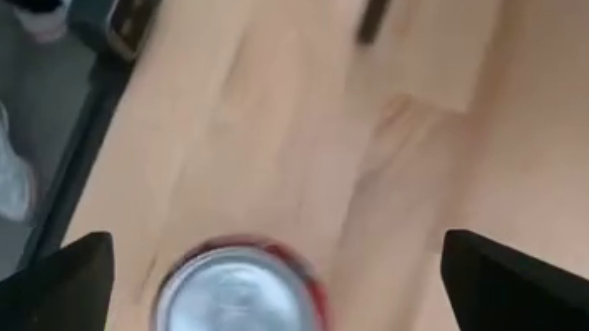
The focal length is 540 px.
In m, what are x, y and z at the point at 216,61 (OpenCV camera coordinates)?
(-0.048, -0.063, 0.325)

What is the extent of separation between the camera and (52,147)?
1.13m

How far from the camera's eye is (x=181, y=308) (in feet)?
0.59

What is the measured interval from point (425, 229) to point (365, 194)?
0.04m

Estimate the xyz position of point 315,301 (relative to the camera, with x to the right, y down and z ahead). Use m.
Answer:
(0.006, 0.046, 0.185)

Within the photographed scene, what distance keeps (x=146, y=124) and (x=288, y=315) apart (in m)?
0.18

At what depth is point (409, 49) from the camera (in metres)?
0.33

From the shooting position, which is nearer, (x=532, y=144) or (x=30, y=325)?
(x=30, y=325)

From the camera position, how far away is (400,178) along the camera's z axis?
1.026 feet

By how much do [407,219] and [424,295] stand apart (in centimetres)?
4.1

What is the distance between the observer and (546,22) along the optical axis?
13.00 inches

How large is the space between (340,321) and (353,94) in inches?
5.04

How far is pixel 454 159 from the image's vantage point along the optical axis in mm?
315

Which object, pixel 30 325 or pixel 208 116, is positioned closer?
pixel 30 325

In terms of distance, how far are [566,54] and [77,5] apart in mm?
275

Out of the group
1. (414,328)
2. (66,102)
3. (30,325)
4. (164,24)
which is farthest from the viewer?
(66,102)

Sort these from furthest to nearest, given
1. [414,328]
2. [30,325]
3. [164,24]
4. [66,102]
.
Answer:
1. [66,102]
2. [164,24]
3. [414,328]
4. [30,325]

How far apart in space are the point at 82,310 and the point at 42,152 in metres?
1.16

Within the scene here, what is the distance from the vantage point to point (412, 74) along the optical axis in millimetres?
324

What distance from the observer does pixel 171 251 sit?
30.4 centimetres

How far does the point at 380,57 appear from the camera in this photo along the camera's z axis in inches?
12.82

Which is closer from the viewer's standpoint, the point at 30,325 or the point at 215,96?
the point at 30,325

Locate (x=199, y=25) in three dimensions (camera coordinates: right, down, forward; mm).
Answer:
(-59, -86, 329)
